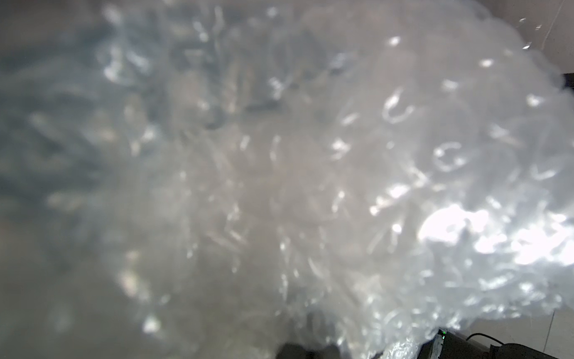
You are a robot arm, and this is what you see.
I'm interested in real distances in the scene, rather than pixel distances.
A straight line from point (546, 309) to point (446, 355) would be 0.390 m long.
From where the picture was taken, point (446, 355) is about 0.388 m away.
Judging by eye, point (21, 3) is 0.042 m from the camera.
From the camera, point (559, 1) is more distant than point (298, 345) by 0.389 m.
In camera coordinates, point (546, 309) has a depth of 0.080 m.
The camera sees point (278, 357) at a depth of 0.071 m.
